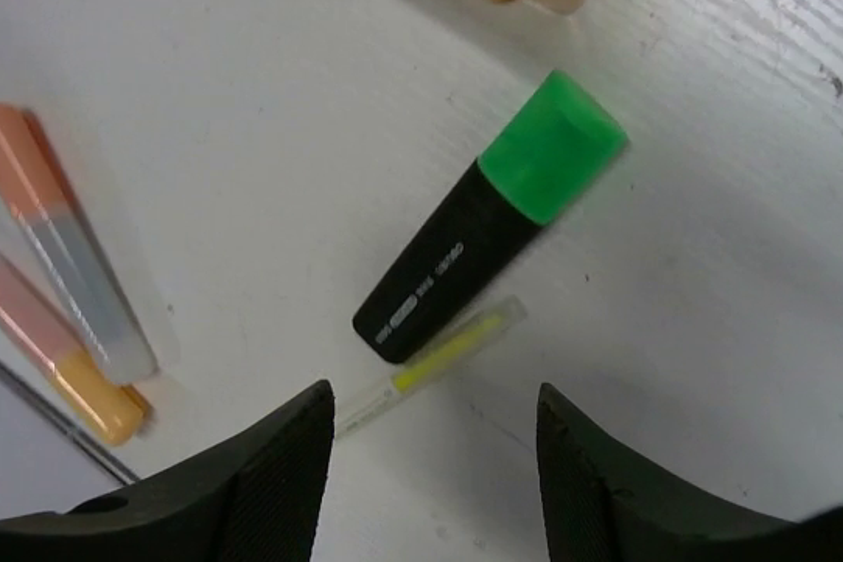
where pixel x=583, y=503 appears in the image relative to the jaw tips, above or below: Below
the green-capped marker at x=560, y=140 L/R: Right
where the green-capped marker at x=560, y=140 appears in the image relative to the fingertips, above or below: Above
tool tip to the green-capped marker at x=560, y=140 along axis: 5.6 cm
